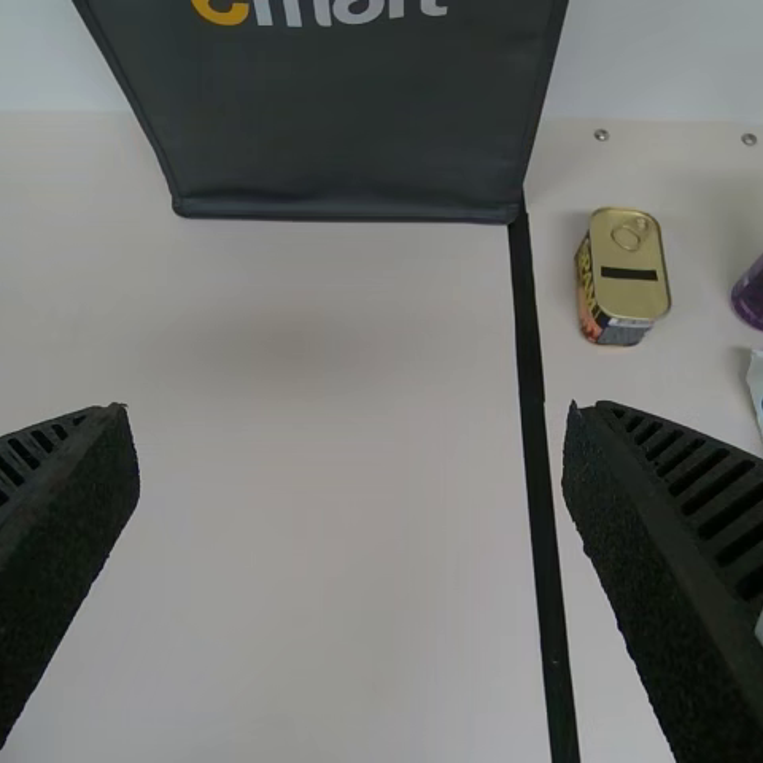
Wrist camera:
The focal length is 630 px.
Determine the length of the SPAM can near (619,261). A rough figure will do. 108 mm
